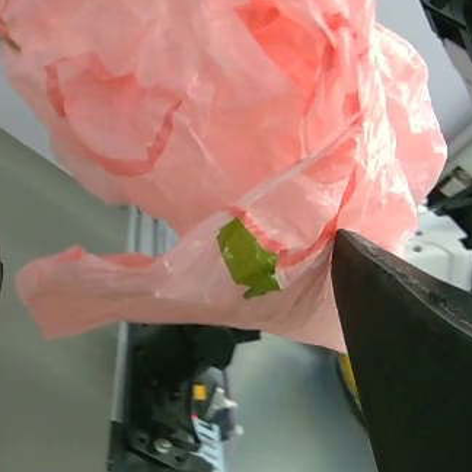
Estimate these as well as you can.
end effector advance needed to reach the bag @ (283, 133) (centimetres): 2.1
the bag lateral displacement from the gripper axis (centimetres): right by 3.1
